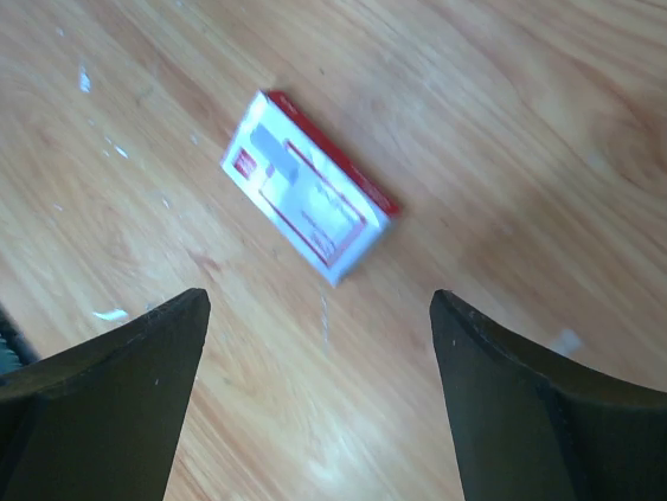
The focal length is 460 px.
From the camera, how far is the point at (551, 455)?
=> 6.9 cm
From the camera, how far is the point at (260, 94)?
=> 17.0 cm
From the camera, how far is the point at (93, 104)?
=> 23.9 cm
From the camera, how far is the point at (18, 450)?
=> 6.3 cm
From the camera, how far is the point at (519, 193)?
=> 14.4 cm
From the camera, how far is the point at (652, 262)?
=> 13.1 cm
